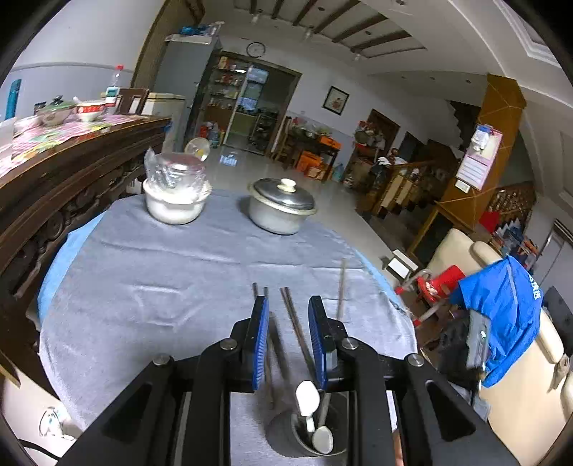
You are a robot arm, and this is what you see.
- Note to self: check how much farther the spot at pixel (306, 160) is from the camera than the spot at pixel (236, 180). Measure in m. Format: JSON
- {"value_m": 1.52}
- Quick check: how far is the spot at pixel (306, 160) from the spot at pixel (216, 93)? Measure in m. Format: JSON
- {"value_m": 2.38}
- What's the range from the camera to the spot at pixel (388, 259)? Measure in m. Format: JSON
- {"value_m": 2.35}
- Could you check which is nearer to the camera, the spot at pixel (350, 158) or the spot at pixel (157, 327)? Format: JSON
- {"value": "spot at pixel (157, 327)"}
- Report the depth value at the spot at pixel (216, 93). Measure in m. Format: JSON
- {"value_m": 3.52}
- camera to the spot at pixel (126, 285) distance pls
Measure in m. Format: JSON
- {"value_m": 0.31}
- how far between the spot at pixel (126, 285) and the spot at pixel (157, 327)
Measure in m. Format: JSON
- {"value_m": 0.10}
